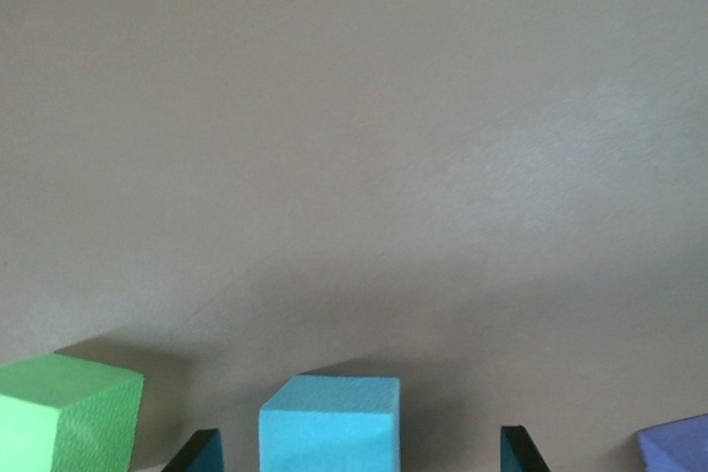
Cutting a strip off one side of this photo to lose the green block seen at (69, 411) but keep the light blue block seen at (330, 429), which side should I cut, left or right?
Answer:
left
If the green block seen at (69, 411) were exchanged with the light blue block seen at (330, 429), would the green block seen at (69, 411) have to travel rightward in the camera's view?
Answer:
yes
